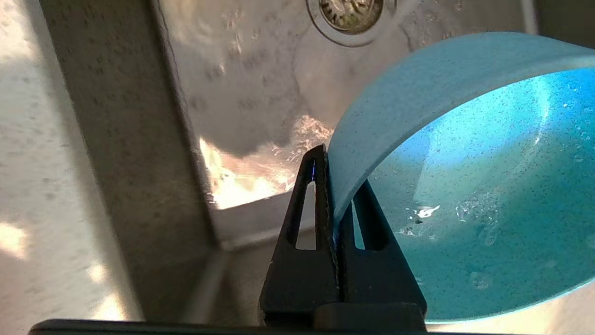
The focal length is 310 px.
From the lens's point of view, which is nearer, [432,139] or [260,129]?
[432,139]

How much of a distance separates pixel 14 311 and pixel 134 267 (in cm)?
5.5

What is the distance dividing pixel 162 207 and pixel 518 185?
24.7 centimetres

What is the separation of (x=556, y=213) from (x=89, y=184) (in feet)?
0.773

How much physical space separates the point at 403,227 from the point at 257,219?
9.78 inches

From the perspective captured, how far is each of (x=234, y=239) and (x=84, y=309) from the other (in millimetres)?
228

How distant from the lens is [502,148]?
150 mm

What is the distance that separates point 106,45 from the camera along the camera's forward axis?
0.230 meters

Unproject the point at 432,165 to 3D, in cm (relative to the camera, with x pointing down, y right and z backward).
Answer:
(-0.1, 7.0, -15.9)

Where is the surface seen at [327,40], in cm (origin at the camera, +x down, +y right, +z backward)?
(-16.3, 3.8, -39.8)

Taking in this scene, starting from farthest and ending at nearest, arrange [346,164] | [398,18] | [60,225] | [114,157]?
1. [398,18]
2. [114,157]
3. [60,225]
4. [346,164]

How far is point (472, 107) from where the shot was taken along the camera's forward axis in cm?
14.0

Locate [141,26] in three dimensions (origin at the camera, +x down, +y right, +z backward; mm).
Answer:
(-146, -163, -317)

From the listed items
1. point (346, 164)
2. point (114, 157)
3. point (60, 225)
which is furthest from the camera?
point (114, 157)

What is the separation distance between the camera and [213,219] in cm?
37.9

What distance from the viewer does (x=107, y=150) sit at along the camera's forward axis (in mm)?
191

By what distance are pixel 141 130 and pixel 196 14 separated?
7.65 inches

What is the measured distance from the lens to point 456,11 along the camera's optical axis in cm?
41.8

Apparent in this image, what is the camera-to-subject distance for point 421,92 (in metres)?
0.090

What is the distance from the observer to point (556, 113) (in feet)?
0.433

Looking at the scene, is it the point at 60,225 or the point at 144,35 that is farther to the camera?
the point at 144,35

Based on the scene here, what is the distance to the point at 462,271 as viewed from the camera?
152mm

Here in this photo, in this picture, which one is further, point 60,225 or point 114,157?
point 114,157
